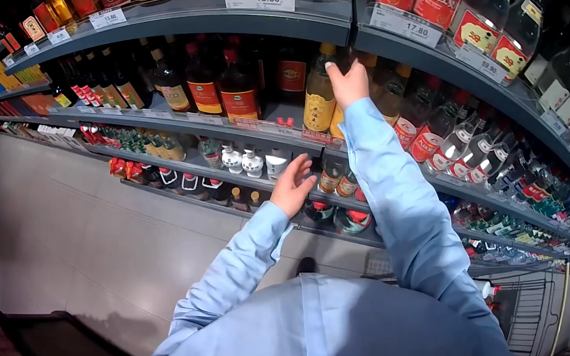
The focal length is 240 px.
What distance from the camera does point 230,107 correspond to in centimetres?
53.0

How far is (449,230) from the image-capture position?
282 millimetres

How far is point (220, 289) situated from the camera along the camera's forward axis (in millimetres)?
345

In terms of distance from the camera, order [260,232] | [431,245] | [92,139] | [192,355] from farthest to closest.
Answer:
[92,139] > [260,232] > [431,245] > [192,355]

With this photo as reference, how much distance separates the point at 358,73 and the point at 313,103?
0.170 m

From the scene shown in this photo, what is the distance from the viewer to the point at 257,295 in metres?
0.265

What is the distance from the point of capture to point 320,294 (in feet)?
0.888

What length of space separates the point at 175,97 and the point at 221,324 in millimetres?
539

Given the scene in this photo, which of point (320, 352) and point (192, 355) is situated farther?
point (320, 352)

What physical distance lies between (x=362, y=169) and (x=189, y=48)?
41.5cm

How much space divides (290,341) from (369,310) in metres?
0.090

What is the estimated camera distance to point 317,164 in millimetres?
890

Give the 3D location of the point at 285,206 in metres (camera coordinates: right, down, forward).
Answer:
(0.000, 0.047, 0.401)

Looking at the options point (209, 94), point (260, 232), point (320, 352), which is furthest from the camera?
point (209, 94)

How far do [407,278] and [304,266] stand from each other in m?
1.004

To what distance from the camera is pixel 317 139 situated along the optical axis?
57.3 cm

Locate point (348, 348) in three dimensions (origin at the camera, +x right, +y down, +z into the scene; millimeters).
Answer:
(69, 168, 191)

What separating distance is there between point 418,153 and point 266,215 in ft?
1.340

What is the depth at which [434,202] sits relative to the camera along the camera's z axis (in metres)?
0.304

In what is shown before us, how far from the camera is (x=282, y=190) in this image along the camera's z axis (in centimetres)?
41.3

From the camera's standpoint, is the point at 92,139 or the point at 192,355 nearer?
the point at 192,355

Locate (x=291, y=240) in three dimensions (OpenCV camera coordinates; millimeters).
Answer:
(37, 335, 1272)

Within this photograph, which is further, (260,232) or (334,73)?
(260,232)
